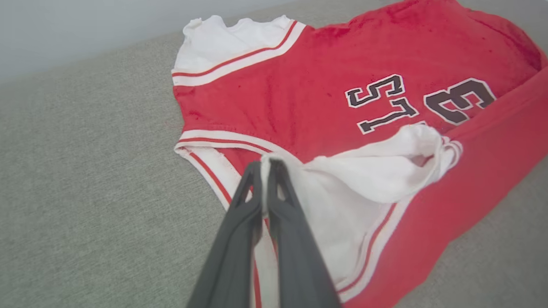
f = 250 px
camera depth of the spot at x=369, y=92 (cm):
25.3
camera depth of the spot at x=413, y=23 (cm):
32.1
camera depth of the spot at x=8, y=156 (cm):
21.9
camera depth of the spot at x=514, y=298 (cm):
17.3
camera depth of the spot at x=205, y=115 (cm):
23.0
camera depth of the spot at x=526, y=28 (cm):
33.4
